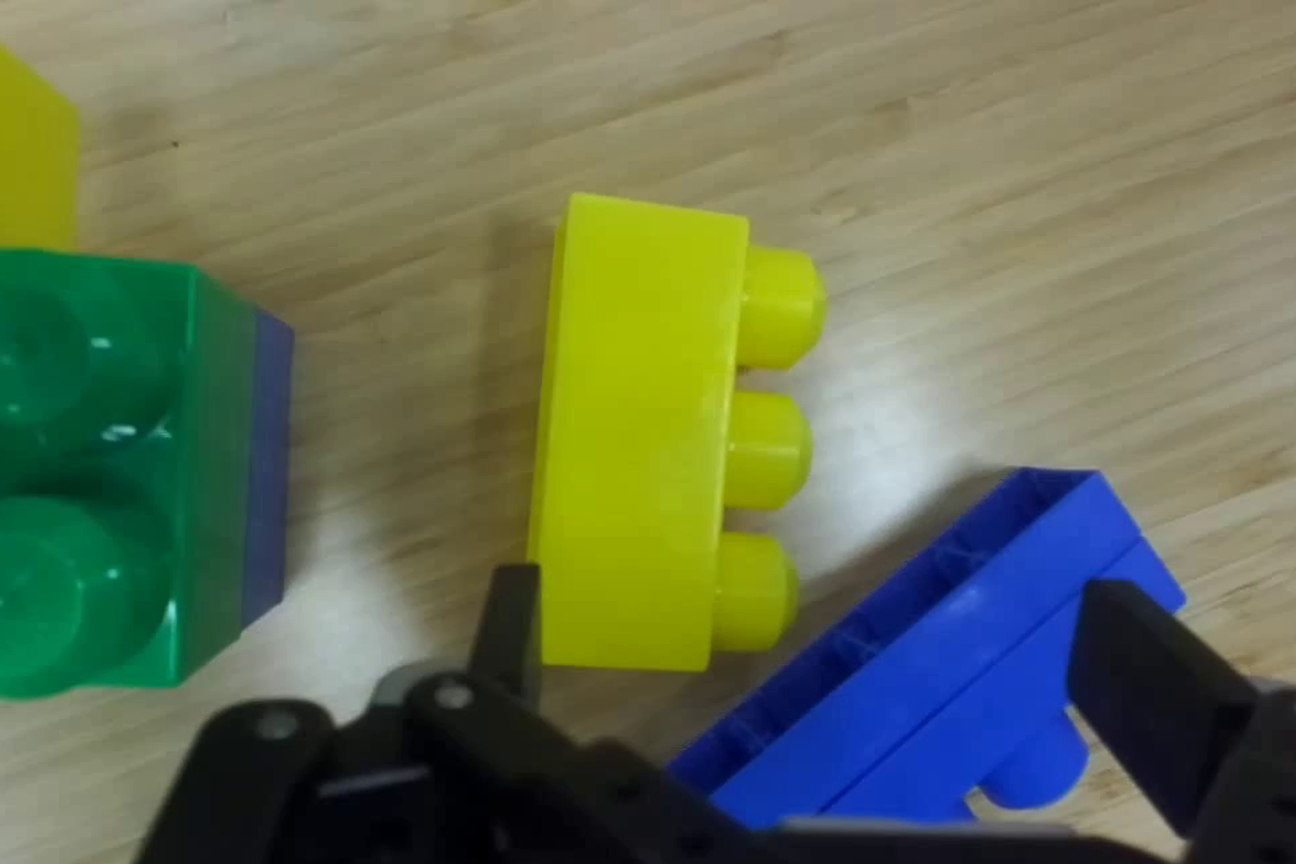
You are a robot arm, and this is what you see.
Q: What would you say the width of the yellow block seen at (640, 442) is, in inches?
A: Around 2.2 inches, I'd say.
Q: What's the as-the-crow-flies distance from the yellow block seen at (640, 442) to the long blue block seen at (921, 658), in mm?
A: The distance is about 71 millimeters.
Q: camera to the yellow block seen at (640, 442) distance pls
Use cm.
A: Approximately 19.0 centimeters.
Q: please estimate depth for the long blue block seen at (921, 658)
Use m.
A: The depth is 0.198 meters.
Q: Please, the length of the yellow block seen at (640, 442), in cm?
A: It comes to about 9.0 centimeters.
